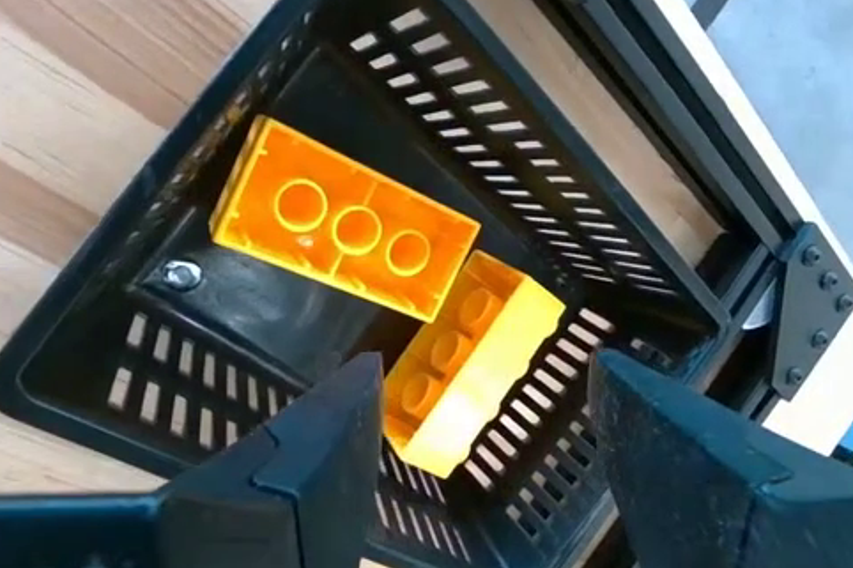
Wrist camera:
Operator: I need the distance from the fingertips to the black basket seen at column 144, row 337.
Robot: Around 8.9 cm.
